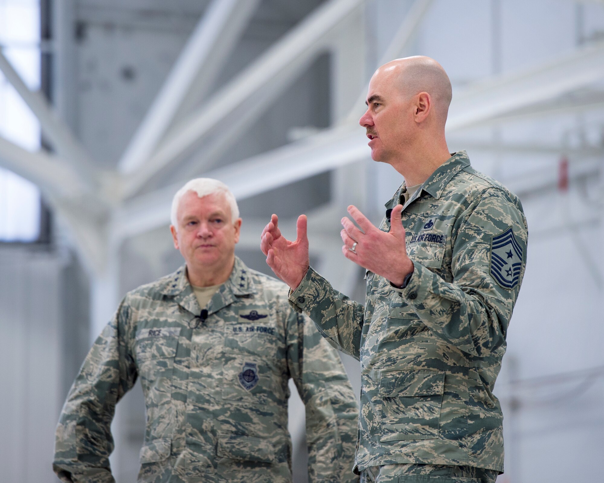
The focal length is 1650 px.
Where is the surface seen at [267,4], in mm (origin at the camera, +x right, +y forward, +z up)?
(-464, 22109, 3186)

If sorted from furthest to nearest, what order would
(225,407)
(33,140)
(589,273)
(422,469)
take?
(33,140) → (589,273) → (225,407) → (422,469)

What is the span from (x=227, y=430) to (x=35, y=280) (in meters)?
14.0

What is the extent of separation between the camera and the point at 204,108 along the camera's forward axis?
47.8 ft

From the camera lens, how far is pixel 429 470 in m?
3.92

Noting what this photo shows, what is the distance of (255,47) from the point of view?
22281mm

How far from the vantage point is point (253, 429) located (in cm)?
625

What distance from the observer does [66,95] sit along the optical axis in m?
20.2

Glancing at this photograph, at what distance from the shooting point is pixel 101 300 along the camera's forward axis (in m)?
16.6

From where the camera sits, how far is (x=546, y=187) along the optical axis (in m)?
14.2

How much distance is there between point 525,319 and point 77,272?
7.61 m

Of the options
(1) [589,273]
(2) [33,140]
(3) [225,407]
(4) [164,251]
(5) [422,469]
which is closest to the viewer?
(5) [422,469]

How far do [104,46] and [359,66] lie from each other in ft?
10.6

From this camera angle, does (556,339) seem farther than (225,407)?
Yes

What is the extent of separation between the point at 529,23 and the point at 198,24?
7.59 meters

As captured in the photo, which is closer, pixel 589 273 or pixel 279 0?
pixel 589 273

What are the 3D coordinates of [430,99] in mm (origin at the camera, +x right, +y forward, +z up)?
(346, 4418, 381)

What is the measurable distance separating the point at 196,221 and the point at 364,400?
95.4 inches

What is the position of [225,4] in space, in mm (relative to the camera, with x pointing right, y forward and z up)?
(-660, 14250, 2053)

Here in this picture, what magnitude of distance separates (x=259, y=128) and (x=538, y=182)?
8.42m

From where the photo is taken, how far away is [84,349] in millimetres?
20406

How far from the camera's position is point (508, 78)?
30.7 feet

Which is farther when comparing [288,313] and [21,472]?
[21,472]
